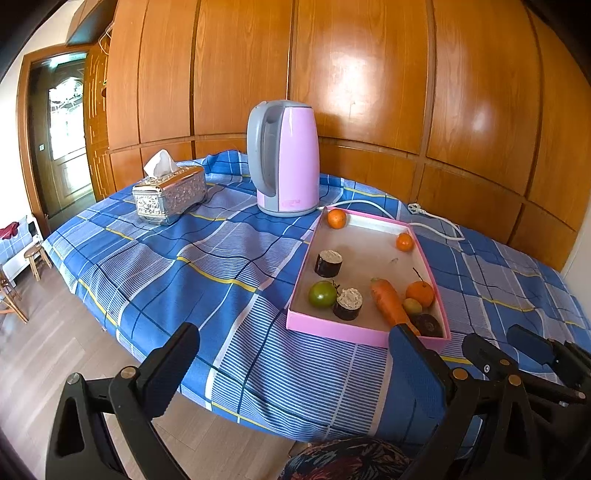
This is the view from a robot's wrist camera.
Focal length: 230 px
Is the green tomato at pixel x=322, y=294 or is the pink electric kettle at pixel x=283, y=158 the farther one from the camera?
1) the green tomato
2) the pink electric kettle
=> 2
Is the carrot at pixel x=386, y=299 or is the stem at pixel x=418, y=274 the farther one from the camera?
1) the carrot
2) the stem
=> 2
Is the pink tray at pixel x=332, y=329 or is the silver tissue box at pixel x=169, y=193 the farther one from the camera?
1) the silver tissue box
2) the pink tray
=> 1
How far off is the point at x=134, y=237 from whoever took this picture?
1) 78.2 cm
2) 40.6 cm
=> 2
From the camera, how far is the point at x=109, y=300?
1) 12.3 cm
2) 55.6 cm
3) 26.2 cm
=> 3
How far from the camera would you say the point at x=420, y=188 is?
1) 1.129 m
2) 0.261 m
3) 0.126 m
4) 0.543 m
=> 4
